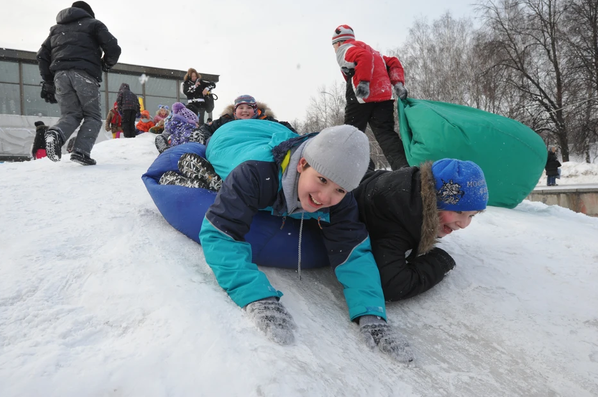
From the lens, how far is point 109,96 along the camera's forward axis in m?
15.4

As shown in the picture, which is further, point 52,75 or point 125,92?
point 125,92

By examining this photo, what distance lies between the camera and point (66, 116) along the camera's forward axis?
364 centimetres

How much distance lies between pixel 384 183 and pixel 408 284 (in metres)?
0.51

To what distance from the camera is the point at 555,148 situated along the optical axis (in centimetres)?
1329

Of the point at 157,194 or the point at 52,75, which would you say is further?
the point at 52,75

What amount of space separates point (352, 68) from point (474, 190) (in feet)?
7.21

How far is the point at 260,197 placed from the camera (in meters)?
1.59

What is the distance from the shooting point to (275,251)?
1.81 meters

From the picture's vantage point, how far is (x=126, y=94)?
8354 mm

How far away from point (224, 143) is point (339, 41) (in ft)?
7.05

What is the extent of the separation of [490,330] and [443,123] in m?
1.82

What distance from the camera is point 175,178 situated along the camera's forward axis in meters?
2.21

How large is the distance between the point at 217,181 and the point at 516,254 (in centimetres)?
182

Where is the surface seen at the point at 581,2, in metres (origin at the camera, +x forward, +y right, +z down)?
(13.67, 10.00, -6.92)

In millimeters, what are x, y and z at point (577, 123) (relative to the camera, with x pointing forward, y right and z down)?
(14129, 10164, -2734)

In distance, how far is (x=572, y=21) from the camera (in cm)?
1392

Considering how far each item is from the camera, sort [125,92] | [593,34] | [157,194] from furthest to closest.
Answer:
[593,34], [125,92], [157,194]

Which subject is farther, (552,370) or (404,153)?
(404,153)

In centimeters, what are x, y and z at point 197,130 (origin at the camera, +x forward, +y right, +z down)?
(424, -111, -75)

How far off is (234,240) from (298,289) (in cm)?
43

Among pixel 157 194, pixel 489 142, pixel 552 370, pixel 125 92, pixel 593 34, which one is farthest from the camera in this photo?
pixel 593 34

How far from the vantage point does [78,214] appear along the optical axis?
7.33 feet
